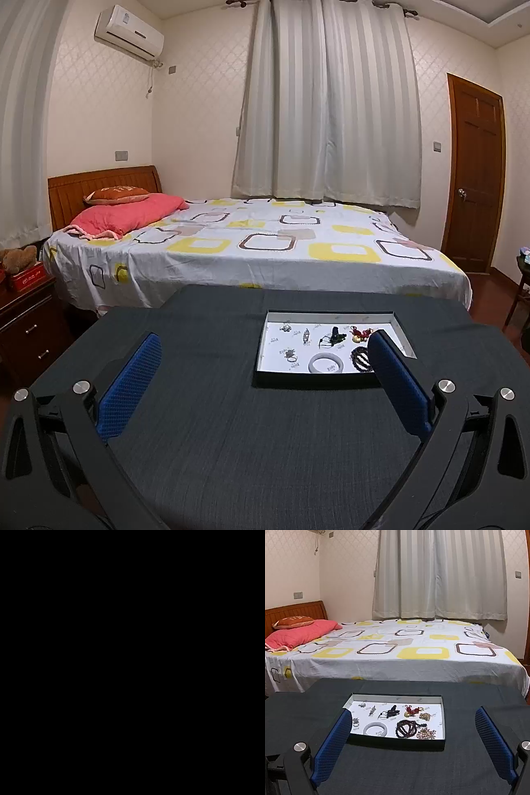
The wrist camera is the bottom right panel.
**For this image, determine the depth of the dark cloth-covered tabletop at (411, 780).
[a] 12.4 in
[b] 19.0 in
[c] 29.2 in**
a

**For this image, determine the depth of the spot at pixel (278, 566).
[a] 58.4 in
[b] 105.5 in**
a

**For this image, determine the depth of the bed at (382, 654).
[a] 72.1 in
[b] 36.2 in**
b

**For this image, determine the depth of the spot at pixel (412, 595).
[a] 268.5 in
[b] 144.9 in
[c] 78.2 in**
c

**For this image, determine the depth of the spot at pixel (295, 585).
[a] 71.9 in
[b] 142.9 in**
a

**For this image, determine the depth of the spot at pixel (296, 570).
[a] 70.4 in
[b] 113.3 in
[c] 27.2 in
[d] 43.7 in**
a

